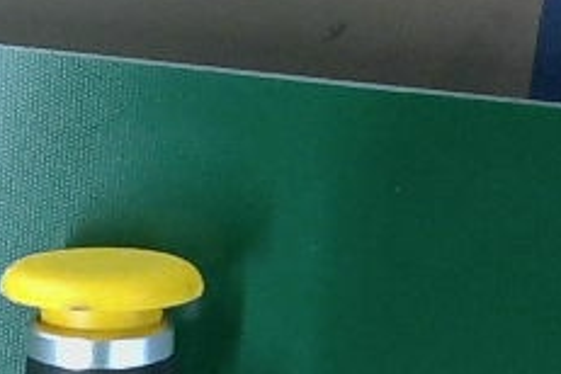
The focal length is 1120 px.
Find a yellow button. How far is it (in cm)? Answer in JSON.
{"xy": [103, 292], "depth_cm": 21.0}
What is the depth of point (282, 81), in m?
0.23
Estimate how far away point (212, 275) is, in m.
0.23
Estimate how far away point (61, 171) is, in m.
0.24
